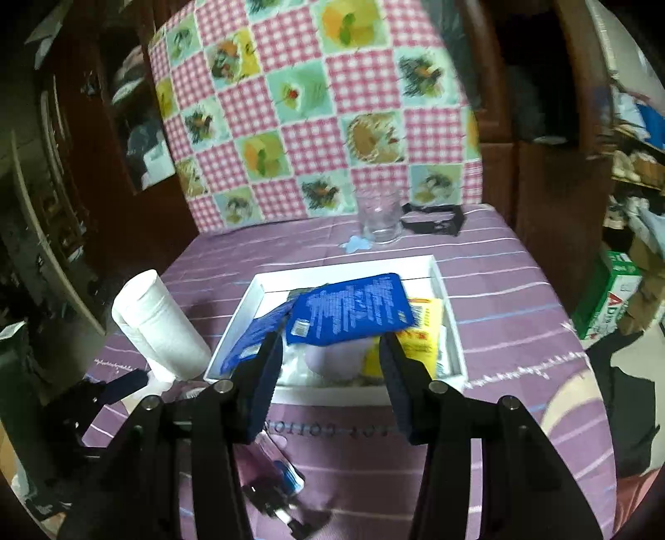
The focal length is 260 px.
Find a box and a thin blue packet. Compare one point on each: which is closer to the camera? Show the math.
Box: at (269, 289), depth: about 41.2 cm
Thin blue packet: at (331, 314), depth: about 26.3 cm
Compare the depths: 26.3 < 41.2
Closer to the camera: thin blue packet
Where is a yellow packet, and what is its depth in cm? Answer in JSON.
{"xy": [419, 340], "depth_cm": 22.6}
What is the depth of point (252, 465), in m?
0.153
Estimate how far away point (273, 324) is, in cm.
27.2
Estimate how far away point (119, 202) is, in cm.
72.6
